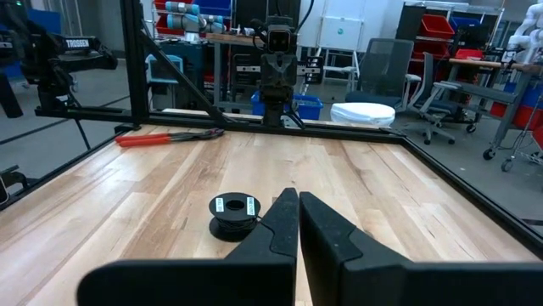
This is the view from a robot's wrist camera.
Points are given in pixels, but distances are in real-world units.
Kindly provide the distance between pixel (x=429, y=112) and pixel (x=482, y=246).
3.55 metres.

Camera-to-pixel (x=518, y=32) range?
2.60 metres.

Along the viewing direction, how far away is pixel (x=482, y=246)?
0.37 metres.

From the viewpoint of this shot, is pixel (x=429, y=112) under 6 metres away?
Yes.

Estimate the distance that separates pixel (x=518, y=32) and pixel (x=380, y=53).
1.24 metres.

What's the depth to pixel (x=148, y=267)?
0.03 metres.

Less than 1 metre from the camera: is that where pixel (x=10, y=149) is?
No.

